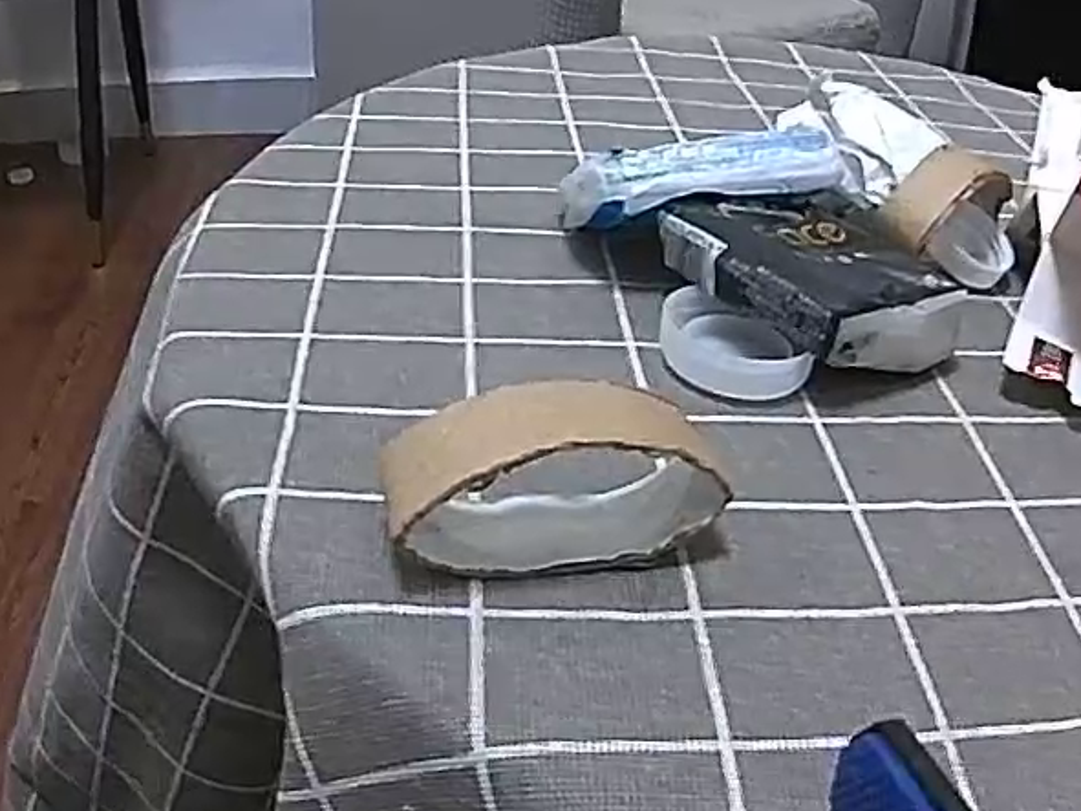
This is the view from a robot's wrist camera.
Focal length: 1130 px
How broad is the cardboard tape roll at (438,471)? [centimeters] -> 3.6 cm.
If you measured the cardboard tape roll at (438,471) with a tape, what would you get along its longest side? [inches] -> 2.4 in.
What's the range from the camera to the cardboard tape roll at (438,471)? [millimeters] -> 199 mm.
